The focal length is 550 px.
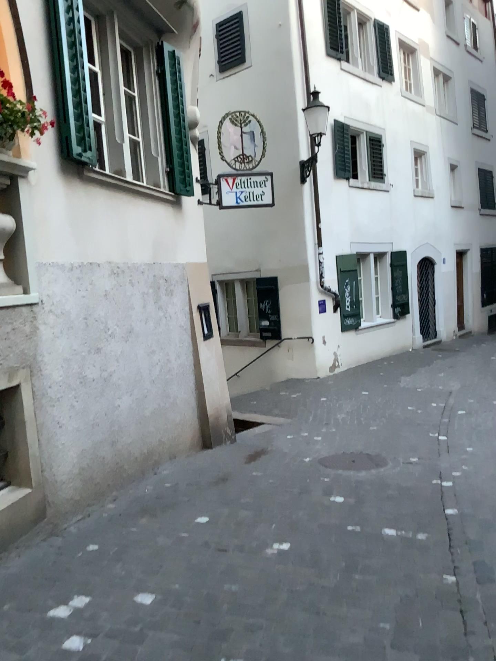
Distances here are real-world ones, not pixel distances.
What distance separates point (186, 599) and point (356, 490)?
212 cm

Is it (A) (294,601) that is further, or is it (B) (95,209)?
(B) (95,209)

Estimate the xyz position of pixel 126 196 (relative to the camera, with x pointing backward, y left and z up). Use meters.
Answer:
(-4.99, 1.09, 1.15)

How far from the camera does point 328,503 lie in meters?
4.18

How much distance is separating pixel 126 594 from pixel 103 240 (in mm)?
2785

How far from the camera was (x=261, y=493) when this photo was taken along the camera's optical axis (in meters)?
4.46

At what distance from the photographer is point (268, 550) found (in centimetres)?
332

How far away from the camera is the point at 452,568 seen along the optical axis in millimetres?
3068

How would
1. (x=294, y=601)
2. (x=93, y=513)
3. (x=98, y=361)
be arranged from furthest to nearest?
(x=98, y=361) → (x=93, y=513) → (x=294, y=601)

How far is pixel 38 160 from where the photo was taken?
3.79 meters

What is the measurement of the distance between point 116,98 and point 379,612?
4.35 metres

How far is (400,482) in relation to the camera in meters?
4.64

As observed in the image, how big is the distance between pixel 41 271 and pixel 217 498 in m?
2.17

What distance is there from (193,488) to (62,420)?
1356mm

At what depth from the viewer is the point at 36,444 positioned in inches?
141

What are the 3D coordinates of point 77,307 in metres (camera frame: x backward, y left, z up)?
(-4.14, 1.28, 0.12)

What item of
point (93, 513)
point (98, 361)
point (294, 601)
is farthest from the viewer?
point (98, 361)

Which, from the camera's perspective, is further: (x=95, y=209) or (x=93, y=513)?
(x=95, y=209)

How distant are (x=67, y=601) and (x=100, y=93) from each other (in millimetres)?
3687

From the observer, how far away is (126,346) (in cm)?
486

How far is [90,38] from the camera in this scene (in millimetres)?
4242

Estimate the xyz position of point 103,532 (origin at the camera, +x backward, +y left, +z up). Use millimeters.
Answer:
(-3658, 955, -1388)

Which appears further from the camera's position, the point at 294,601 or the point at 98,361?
the point at 98,361
